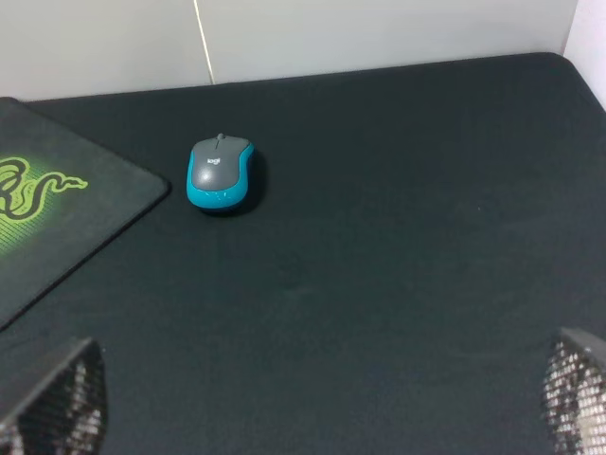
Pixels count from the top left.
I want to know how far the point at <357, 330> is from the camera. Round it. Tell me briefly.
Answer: Estimated at 0.41 m.
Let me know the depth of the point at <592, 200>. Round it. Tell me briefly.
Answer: It's about 0.48 m away.
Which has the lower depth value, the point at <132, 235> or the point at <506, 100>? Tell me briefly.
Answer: Closer: the point at <132, 235>
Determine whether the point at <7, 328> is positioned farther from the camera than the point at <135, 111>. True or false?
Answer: False.
